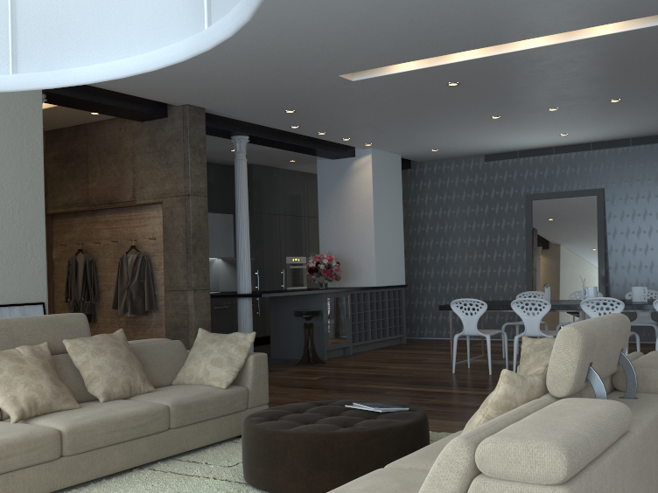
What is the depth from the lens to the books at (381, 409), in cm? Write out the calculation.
Opposite edges: (344, 405), (408, 410)
Actual span across the line of sight ≈ 37.0 cm
Apparent span = √((408 - 344)² + (410 - 405)²) = 64 px
Focal length ≈ 780 px
Depth = focal length × actual span / apparent span = 780 × 37.0 / 64 = 450.9 cm
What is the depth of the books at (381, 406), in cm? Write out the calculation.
Opposite edges: (346, 406), (407, 406)
Actual span across the line of sight ≈ 35.2 cm
Apparent span = 407 - 346 = 61 px
Depth = focal length × actual span / apparent span = 780 × 35.2 / 61 = 450.1 cm
